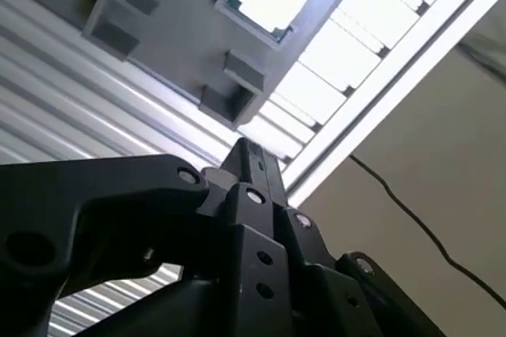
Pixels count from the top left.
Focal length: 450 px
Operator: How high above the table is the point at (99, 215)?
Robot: 27.9 cm
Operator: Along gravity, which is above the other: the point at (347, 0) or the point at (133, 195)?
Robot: the point at (133, 195)
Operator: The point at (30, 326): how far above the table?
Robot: 30.4 cm
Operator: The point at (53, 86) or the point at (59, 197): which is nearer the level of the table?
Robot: the point at (53, 86)
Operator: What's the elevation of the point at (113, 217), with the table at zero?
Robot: 27.7 cm
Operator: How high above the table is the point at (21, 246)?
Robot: 29.6 cm
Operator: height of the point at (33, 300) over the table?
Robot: 30.4 cm
